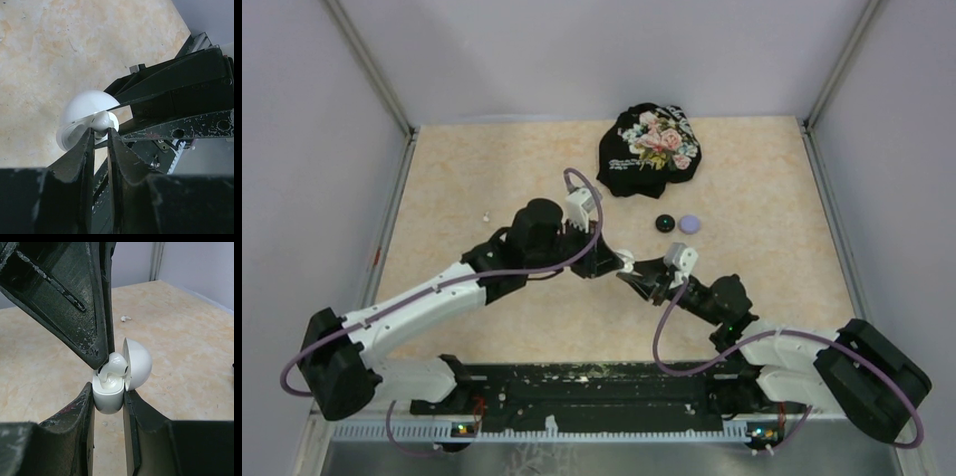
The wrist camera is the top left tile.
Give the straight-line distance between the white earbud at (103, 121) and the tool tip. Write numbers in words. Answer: eleven millimetres
